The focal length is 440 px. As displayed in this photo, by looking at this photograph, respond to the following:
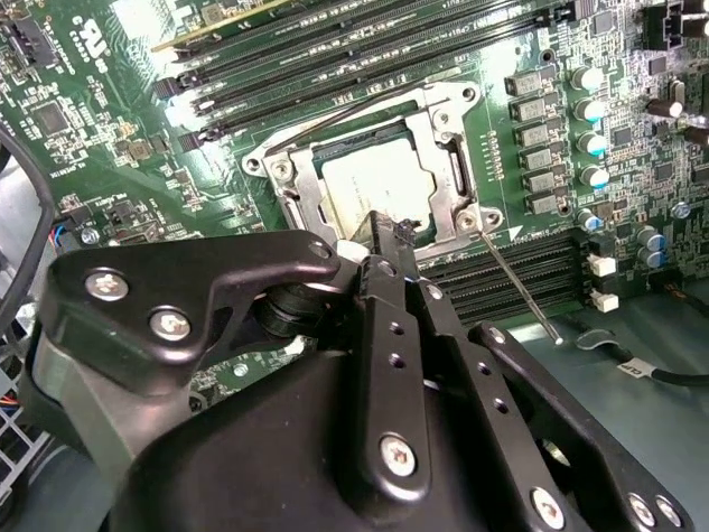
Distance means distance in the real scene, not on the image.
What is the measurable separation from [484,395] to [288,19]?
5.84 inches

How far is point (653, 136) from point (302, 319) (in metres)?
0.171

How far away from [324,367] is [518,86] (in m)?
0.142

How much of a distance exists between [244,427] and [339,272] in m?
0.061

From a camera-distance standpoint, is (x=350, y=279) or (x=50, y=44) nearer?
(x=350, y=279)

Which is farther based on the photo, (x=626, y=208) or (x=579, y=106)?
(x=626, y=208)

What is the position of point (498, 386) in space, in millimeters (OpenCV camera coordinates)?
(30, 25, 93)

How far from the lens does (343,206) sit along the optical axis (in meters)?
0.192

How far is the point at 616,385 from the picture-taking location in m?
0.187

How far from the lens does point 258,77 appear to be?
0.566 feet

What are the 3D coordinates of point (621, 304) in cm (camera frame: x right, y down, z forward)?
(13.5, 1.9, 22.3)

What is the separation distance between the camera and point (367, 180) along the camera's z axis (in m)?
0.186

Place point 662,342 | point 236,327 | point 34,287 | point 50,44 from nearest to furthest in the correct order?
point 236,327 < point 50,44 < point 662,342 < point 34,287

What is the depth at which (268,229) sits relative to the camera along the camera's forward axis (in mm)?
206

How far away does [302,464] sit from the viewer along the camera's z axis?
6.3cm

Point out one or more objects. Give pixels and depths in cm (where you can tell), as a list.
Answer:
- cpu cover [458, 165]: 18.8 cm
- thin lever rod [519, 287]

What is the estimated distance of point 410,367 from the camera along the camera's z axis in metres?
0.085

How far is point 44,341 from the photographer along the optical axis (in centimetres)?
6.9
